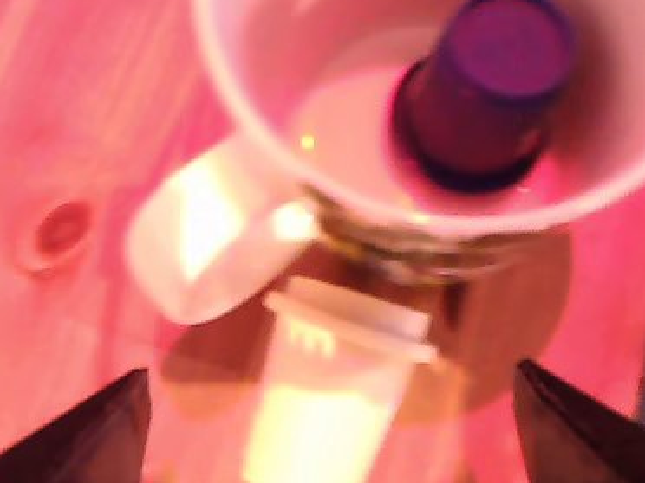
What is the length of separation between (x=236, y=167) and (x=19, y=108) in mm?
103

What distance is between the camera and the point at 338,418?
0.16 meters

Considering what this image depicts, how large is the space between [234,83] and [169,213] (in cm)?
2.4

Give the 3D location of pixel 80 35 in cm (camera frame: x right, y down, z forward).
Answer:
(-6.5, -5.5, 20.6)

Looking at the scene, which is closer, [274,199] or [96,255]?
[274,199]

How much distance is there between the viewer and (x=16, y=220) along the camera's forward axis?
7.67 inches

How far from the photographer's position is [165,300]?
0.13 metres

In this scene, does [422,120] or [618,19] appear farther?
[422,120]

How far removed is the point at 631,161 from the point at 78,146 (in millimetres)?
137

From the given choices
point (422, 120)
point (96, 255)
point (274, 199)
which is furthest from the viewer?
point (96, 255)

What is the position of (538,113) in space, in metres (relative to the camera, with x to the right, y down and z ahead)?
(0.042, -0.025, 0.153)

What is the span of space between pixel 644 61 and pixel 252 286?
83mm

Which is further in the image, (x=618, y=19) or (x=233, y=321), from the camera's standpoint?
(x=233, y=321)

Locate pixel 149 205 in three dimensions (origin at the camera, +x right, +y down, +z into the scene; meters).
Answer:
(-0.028, -0.006, 0.125)

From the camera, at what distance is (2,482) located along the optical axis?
0.09 m

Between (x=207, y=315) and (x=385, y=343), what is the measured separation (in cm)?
3.6

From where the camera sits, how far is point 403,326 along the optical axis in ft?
0.53

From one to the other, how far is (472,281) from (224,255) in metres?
0.08

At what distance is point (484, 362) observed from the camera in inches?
7.28

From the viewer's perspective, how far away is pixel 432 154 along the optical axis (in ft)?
0.58

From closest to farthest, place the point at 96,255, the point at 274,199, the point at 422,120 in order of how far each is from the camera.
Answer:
the point at 274,199, the point at 422,120, the point at 96,255

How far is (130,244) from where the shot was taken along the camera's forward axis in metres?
0.13

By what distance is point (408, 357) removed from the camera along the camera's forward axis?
16.0 cm
